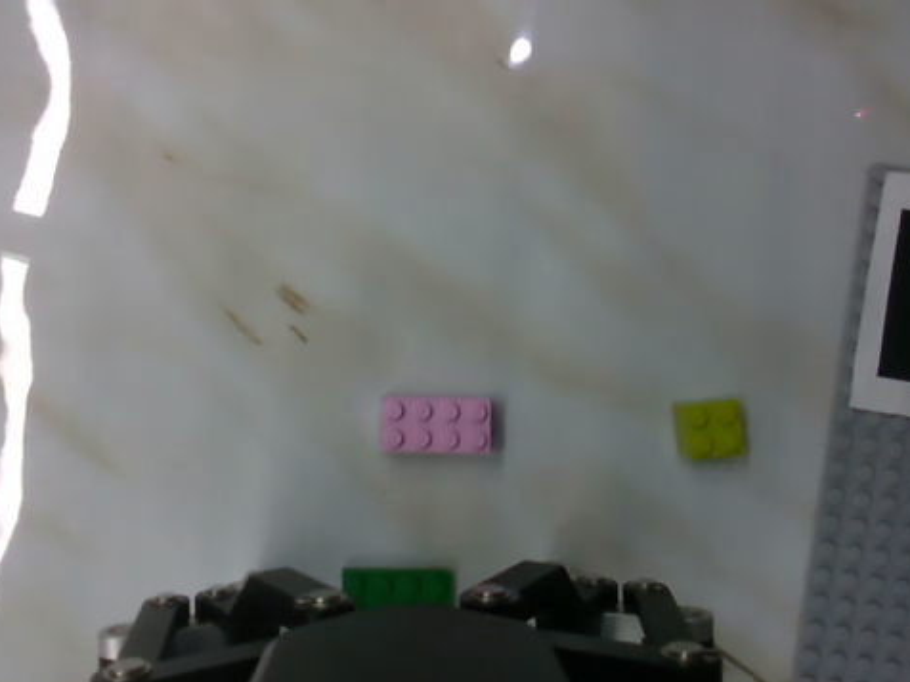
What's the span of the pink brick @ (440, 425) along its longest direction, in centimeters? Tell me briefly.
Roughly 3.3 centimetres.
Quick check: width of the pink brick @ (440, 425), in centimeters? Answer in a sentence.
I'd say 1.6 centimetres.
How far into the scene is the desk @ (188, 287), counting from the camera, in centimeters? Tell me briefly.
Somewhere near 25.8 centimetres.
